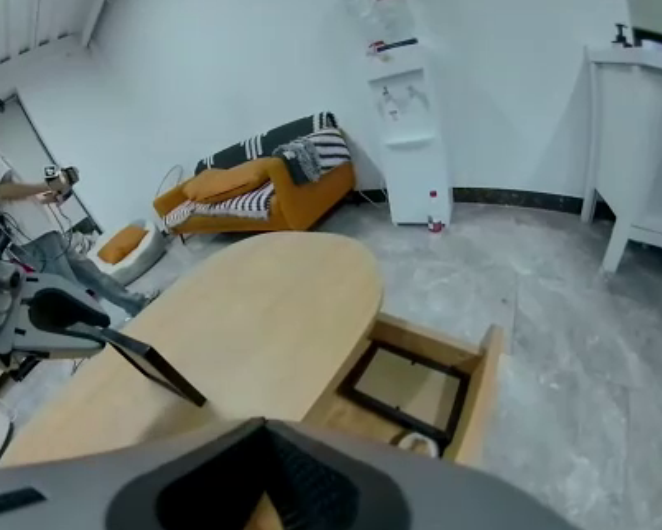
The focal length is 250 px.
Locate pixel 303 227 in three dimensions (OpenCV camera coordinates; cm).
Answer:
(-13.6, -19.2, 129.1)

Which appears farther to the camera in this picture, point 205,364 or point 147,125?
point 147,125

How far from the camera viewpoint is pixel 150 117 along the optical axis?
2.008 m

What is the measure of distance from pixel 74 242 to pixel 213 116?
6.502 ft

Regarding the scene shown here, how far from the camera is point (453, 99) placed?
1130 millimetres

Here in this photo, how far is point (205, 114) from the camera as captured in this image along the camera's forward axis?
1786 mm

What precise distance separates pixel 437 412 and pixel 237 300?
13.68 inches

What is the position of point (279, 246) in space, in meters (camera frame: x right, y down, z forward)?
(-0.110, -0.042, 0.535)

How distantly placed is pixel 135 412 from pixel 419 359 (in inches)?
16.56

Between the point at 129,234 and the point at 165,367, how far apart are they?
2.538 m

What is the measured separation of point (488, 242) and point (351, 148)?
94.0 cm

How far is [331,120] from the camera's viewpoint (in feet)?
4.769

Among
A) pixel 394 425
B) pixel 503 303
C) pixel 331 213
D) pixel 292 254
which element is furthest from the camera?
pixel 331 213

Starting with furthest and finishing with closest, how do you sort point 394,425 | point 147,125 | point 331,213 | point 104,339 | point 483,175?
point 147,125
point 331,213
point 483,175
point 394,425
point 104,339

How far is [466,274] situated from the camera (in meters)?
0.956

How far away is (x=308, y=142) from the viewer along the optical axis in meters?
1.199

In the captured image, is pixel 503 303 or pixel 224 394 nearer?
pixel 224 394

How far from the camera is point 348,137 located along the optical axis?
1.500m

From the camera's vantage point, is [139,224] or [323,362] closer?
[323,362]

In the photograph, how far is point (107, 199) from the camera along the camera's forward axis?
6.964 feet

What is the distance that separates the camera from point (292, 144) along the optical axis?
46.06 inches

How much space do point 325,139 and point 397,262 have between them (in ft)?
2.432

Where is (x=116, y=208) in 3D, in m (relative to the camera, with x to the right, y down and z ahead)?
(-2.395, -0.758, 2.215)
